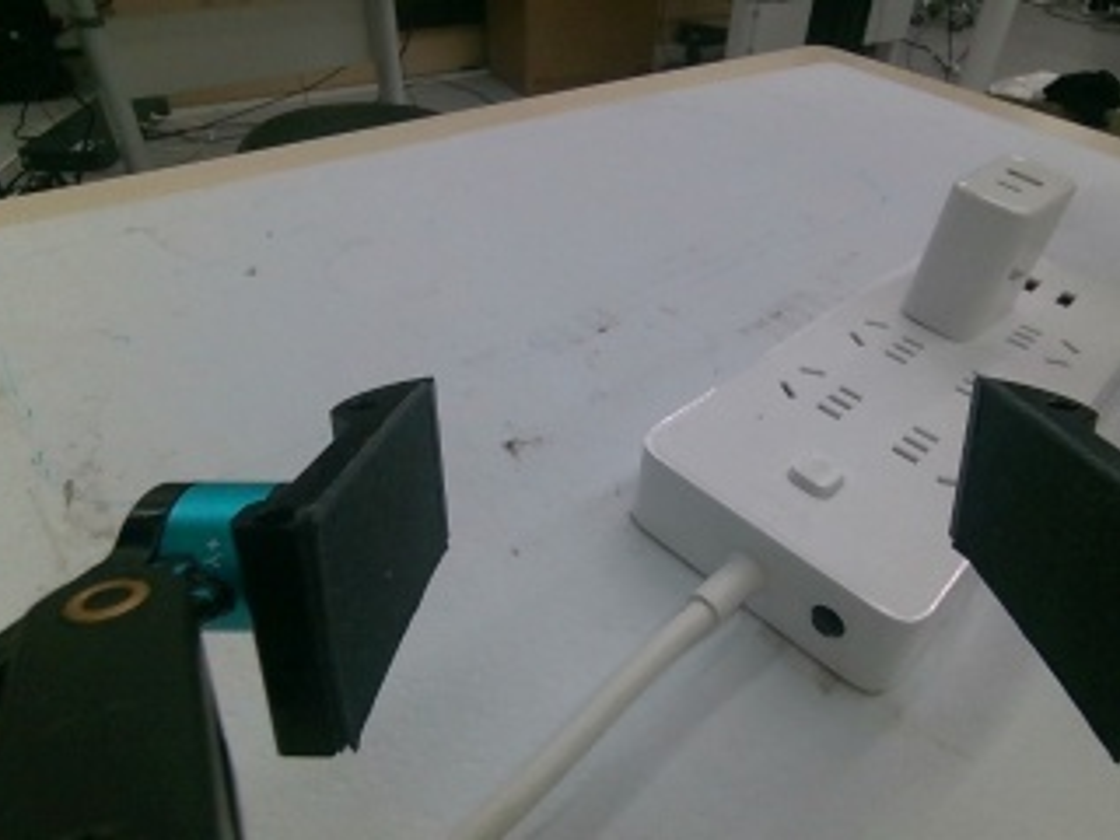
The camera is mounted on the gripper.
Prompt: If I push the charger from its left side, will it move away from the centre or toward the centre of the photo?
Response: away from the centre

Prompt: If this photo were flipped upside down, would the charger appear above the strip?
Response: no

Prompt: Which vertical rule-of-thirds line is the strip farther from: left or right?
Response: left

